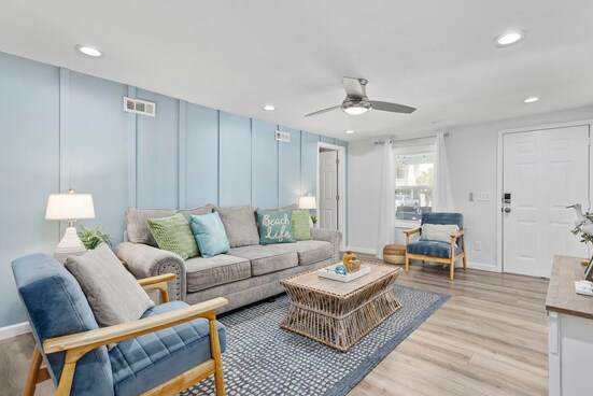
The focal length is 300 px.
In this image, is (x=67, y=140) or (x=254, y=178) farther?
(x=254, y=178)

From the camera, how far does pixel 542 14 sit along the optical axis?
1777mm

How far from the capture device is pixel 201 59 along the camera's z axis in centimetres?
252

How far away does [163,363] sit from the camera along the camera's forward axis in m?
1.42

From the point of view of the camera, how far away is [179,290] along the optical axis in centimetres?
248

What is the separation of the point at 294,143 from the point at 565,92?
355 centimetres

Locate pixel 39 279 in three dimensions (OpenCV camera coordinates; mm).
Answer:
(-950, 300, 1157)

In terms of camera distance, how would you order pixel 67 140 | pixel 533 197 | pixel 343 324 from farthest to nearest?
pixel 533 197, pixel 67 140, pixel 343 324

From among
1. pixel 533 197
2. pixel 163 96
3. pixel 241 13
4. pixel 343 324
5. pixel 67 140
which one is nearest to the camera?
pixel 241 13

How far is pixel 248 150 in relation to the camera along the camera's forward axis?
14.3ft

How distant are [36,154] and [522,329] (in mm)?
4436

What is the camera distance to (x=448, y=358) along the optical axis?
2105 millimetres

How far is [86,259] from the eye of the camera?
153 centimetres

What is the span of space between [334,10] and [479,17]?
0.93 metres

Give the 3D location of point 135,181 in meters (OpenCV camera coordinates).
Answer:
(-1.70, -0.18, 3.25)

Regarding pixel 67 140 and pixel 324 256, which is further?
pixel 324 256

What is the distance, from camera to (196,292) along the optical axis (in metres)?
2.65

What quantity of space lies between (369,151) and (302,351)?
438 cm

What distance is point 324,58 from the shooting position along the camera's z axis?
2431 mm

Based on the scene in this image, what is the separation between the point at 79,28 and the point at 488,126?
198 inches

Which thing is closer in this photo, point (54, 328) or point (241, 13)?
point (54, 328)

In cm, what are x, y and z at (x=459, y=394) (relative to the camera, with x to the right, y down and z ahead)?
(96, 115, 173)

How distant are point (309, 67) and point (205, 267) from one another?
198 cm
